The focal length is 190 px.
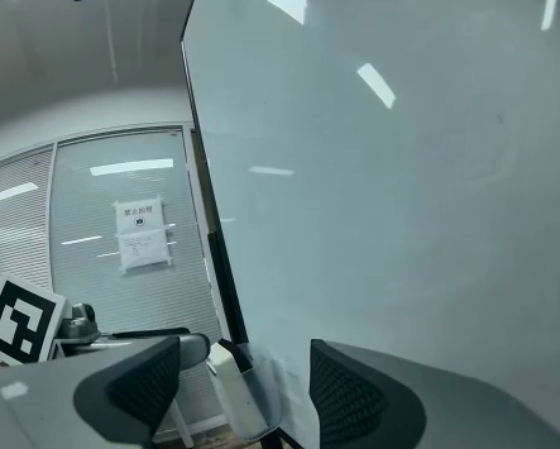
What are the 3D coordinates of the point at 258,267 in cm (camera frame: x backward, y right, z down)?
(-19.8, -2.2, 4.5)

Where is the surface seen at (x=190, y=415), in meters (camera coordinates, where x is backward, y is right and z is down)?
(-0.813, -0.554, 1.287)

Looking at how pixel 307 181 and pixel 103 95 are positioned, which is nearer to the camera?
pixel 307 181

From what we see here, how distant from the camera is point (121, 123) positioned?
3.798 ft

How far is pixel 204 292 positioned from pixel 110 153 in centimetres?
127.1

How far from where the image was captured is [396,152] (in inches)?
3.41

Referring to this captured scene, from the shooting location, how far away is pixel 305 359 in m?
0.147

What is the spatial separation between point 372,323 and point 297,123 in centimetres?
13.9

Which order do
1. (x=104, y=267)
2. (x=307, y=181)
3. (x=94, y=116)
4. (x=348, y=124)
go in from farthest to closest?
1. (x=94, y=116)
2. (x=104, y=267)
3. (x=307, y=181)
4. (x=348, y=124)

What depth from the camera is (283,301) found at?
0.167 metres

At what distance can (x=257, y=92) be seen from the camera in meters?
0.165

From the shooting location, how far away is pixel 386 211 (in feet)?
0.309

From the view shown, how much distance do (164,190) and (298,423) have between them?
4.715ft

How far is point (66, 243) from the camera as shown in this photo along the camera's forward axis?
0.772 metres

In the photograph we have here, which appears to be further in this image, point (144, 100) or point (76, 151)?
point (144, 100)

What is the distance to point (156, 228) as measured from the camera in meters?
1.102

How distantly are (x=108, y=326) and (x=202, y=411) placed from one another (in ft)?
2.903

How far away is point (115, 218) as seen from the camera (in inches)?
38.88

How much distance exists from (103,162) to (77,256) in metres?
0.710

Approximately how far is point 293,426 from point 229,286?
0.209 metres

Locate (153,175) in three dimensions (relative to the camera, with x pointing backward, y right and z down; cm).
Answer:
(-119.9, -89.8, -38.9)

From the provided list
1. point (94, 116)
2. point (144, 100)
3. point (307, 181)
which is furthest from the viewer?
point (144, 100)

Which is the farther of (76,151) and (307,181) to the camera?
(76,151)
